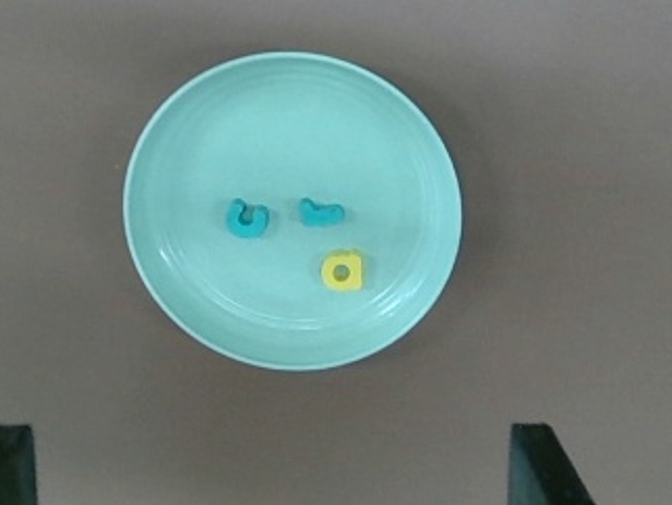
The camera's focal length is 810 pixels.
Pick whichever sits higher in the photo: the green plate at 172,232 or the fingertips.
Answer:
the green plate at 172,232
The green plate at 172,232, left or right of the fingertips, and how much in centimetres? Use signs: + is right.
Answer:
-8.4
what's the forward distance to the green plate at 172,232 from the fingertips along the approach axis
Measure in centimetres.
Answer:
33.0
